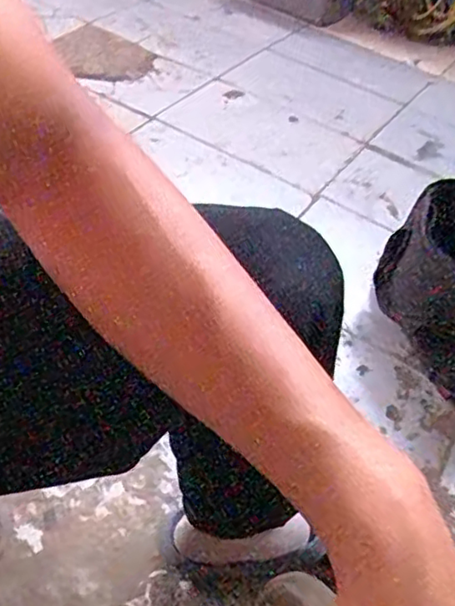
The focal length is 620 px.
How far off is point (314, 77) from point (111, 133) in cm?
137.9

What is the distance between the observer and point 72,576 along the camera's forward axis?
2.251ft

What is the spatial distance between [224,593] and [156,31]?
1.372 metres

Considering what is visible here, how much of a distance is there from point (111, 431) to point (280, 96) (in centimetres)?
121.1

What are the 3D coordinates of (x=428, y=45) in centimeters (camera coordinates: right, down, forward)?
(55.5, -71.1, 168.5)

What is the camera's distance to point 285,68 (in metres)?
1.548

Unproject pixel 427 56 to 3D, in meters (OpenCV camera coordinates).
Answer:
(0.543, -0.669, 1.657)

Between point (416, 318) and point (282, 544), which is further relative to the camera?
point (416, 318)

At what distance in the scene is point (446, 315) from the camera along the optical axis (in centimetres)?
92.3

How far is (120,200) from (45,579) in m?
0.558

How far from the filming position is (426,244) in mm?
917

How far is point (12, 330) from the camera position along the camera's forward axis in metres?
0.393

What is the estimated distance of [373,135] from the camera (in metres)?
1.456

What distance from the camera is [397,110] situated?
4.869 feet

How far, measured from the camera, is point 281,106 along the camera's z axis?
141.4 cm

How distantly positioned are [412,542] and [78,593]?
1.846 ft

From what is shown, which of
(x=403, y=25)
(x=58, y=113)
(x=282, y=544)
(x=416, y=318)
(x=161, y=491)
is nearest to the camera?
(x=58, y=113)

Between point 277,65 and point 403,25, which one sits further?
point 403,25

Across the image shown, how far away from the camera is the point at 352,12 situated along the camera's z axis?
5.918ft

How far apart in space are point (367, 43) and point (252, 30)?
0.349m

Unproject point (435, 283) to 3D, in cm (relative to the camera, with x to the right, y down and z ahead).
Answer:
(30.9, -3.0, 91.6)

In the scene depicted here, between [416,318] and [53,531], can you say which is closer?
[53,531]

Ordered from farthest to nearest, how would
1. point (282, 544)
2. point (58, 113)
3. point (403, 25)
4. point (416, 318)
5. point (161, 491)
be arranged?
point (403, 25) > point (416, 318) > point (161, 491) > point (282, 544) > point (58, 113)
